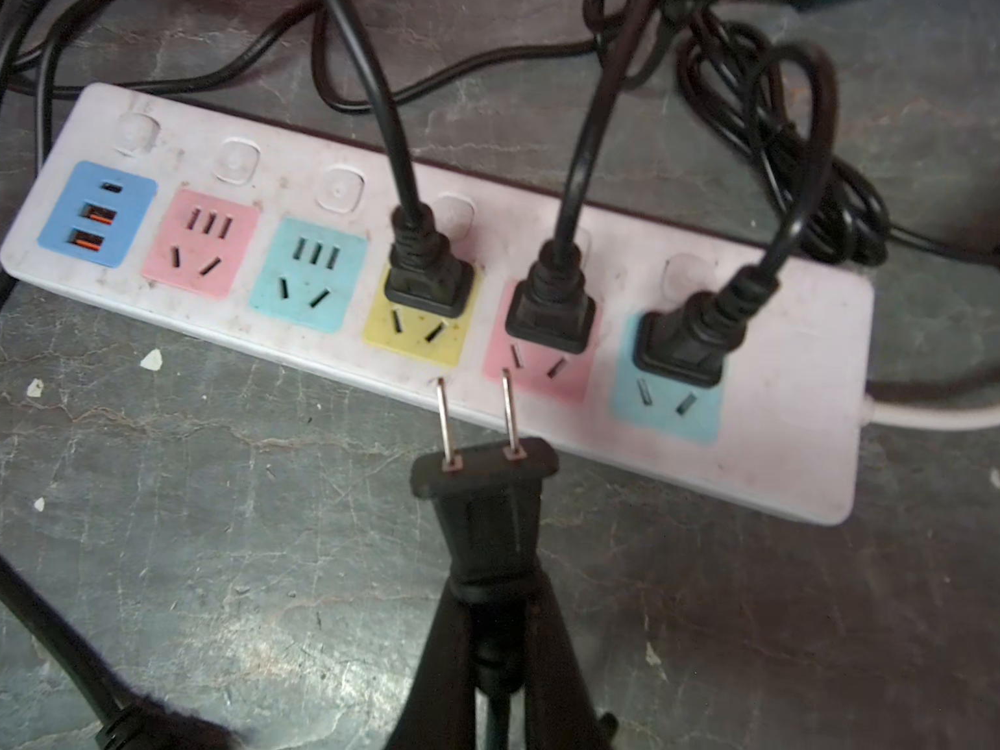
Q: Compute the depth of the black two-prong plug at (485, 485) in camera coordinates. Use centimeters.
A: 8.0 cm
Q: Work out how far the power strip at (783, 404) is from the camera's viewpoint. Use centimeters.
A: 13.9 cm
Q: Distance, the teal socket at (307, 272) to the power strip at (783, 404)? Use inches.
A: 6.4 in
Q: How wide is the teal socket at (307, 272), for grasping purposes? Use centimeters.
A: 3.4 cm
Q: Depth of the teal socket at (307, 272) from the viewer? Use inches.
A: 6.0 in
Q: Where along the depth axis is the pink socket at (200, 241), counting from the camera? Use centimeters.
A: 15.5 cm
